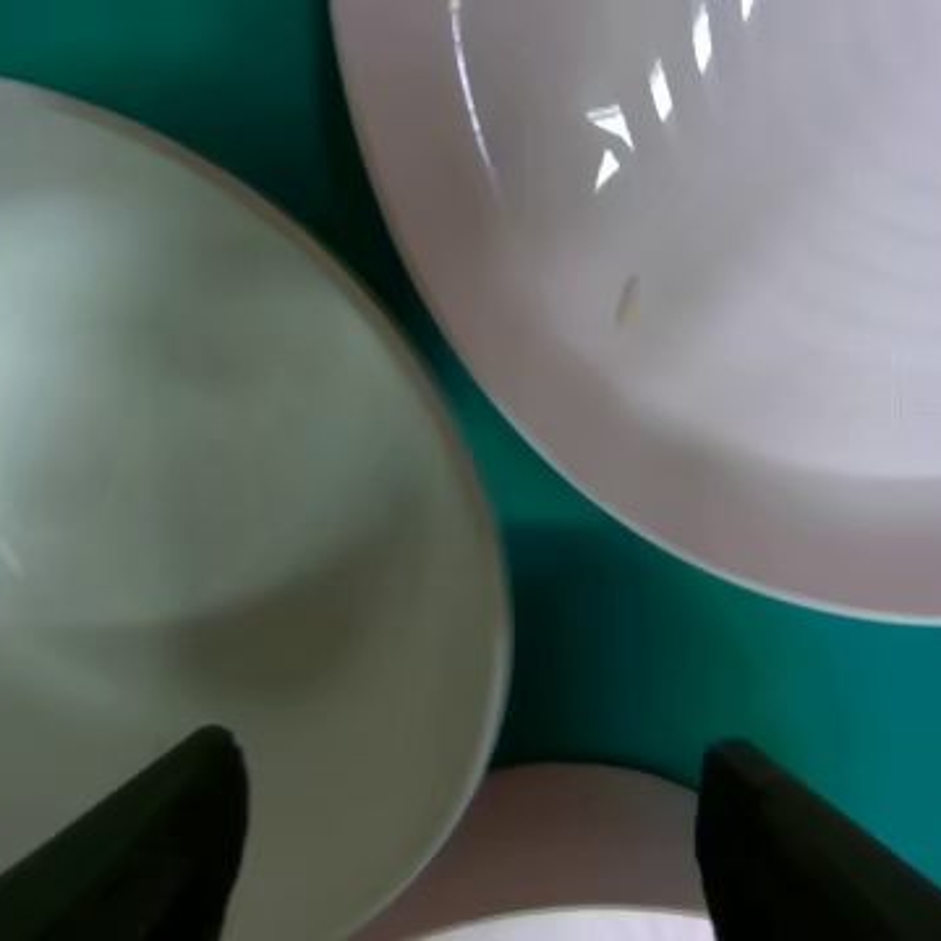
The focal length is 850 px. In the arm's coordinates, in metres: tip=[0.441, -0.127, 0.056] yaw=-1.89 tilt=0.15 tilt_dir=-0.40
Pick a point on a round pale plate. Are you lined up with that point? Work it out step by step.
Round pale plate: at (40, 416)
Where the gripper would land: (466, 639)
Gap right in the picture ≈ -0.069 m
Gap up in the picture ≈ 0.028 m
Picture right, in the arm's axes = (cos(yaw), sin(yaw)) = (cos(-1.89), sin(-1.89)) = (-0.314, -0.949)
Picture up, in the arm's axes = (-sin(yaw), cos(yaw)) = (0.949, -0.314)
Move = gap right × picture right + gap up × picture up = -0.069 × (-0.314, -0.949) + 0.028 × (0.949, -0.314) = (0.048, 0.057) m
New position = tip + move = (0.441, -0.127) + (0.048, 0.057) = (0.489, -0.070) m
Length of the move = √(0.048² + 0.057²) = 0.075 m
Lined up (within 0.02 m)? 0.075 ≥ 0.02, so no
